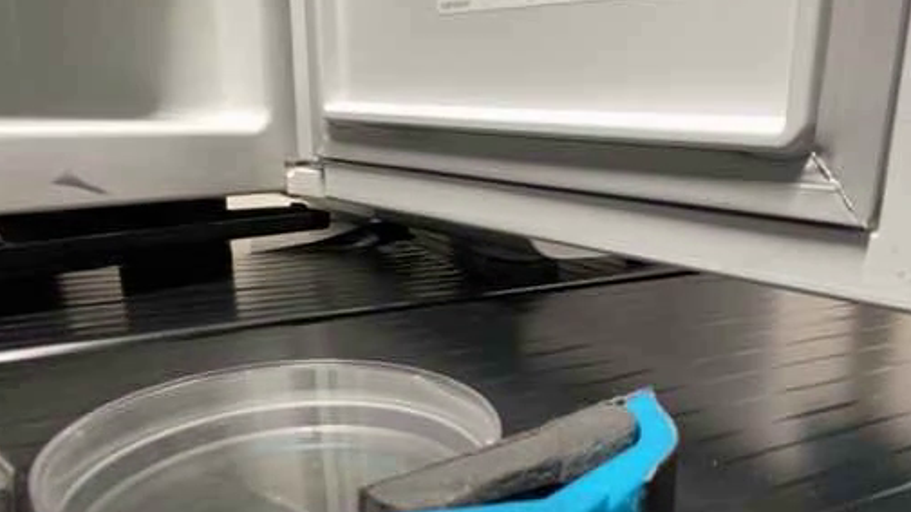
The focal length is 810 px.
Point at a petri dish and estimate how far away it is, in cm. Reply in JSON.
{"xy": [237, 460], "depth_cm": 19.0}
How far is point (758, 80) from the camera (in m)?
0.23
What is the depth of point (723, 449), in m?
0.22
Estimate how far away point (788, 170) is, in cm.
23.1
